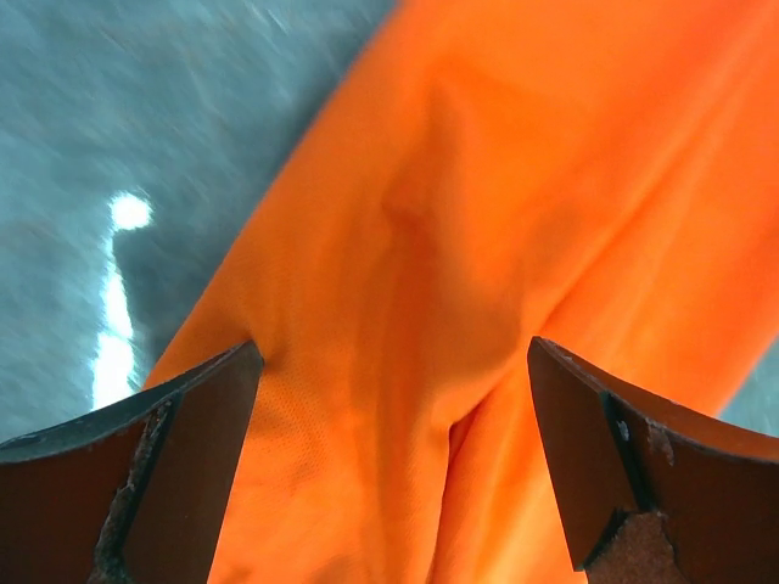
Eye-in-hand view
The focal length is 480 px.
Identify whether the orange cloth at 553,169 is left or right of the gripper in the image. Return JSON.
=> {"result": "right"}
In gripper-forward terms, how far away is the orange cloth at 553,169 from the tips in centimetres? Return JSON.
=> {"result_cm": 5.6}
